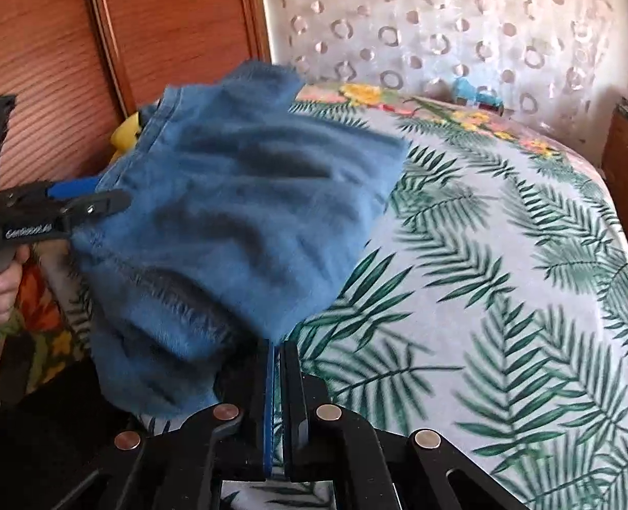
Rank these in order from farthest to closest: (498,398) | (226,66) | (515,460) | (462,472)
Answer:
(226,66) > (498,398) > (515,460) > (462,472)

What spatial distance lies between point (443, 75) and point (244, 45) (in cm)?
133.0

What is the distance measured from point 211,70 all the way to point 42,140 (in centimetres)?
69.9

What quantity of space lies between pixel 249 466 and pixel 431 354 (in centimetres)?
20.1

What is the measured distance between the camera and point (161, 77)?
33.56 inches

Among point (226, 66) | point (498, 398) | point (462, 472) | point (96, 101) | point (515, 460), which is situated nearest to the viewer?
point (462, 472)

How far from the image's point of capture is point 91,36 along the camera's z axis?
588 millimetres

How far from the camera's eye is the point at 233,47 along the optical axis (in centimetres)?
109.7

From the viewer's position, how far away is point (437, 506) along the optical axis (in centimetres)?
4.7

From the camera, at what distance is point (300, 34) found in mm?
1932

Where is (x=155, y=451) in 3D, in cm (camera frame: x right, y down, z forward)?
(-3.9, 5.0, 6.2)

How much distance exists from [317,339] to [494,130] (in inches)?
52.74

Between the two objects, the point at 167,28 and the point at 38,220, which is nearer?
the point at 38,220

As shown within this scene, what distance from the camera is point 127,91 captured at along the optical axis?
30.13 inches

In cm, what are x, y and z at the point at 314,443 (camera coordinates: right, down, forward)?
(0.1, 4.9, 7.3)

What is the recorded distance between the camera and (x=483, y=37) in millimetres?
1428

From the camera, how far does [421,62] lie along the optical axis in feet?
5.722

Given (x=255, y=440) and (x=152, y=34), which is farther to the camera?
(x=152, y=34)

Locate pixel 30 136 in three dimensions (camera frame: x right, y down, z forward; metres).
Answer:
(-0.742, -0.336, 0.550)

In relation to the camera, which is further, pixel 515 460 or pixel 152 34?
pixel 152 34

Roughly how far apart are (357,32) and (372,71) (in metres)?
0.309

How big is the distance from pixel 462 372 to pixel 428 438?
17.7cm

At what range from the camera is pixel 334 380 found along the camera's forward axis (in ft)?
0.715
